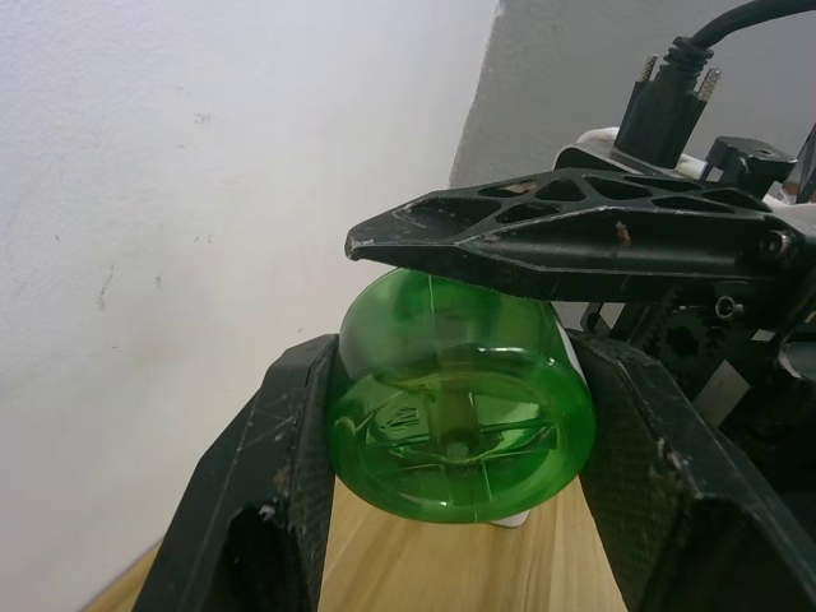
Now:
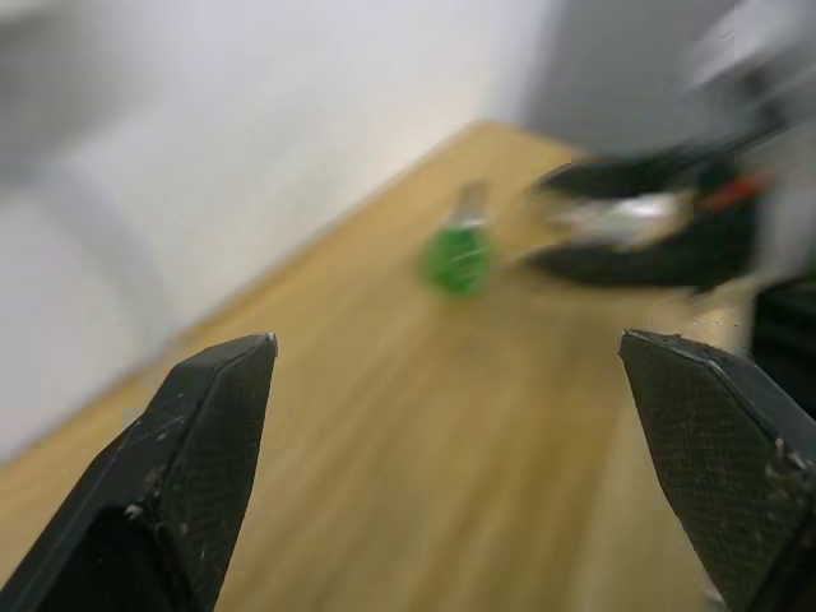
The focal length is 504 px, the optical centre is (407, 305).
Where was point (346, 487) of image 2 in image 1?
out of view
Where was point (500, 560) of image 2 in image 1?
out of view
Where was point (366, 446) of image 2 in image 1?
out of view
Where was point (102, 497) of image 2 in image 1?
on the gripper
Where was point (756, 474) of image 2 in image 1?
on the gripper
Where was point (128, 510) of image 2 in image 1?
on the gripper
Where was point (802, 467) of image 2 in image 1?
on the gripper
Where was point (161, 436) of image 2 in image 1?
on the gripper
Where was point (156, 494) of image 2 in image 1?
on the gripper
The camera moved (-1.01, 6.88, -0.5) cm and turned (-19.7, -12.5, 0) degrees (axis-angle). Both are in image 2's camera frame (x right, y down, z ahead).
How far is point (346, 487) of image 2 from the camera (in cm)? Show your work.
In image 1: out of view, so can't triangulate
Estimated depth ≈ 25.7 cm
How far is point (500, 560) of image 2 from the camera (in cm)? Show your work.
In image 1: out of view, so can't triangulate
Estimated depth ≈ 24.1 cm
